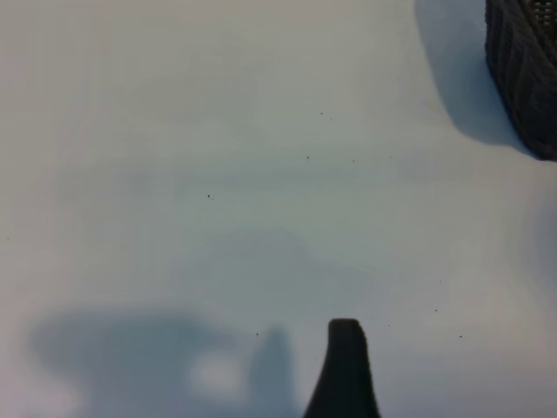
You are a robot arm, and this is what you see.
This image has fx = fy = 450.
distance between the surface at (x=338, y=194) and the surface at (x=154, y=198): 103 mm.
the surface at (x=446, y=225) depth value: 243 mm.
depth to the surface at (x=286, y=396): 197 mm.
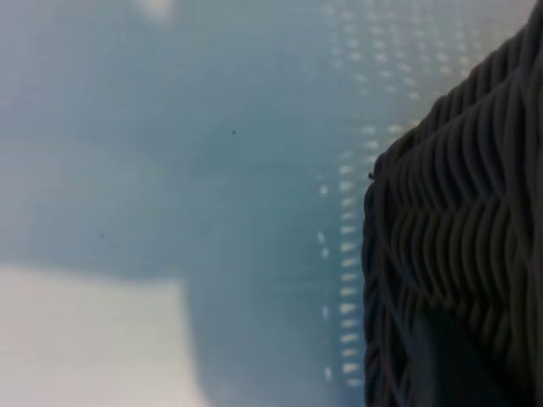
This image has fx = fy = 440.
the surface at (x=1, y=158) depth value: 146 mm.
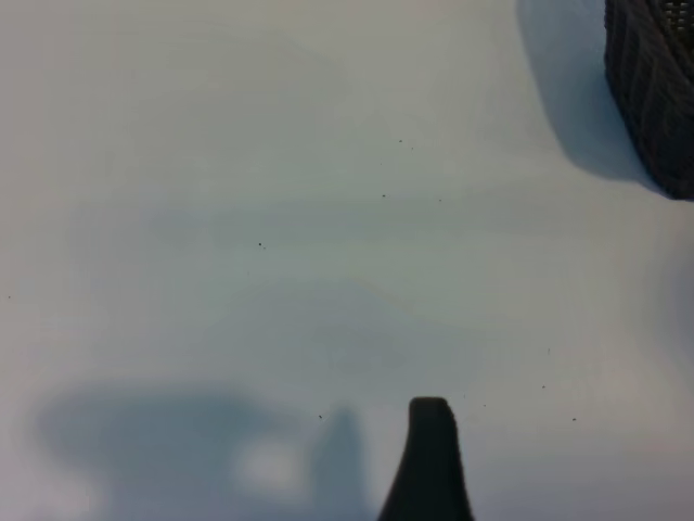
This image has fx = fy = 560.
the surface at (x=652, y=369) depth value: 222 mm.
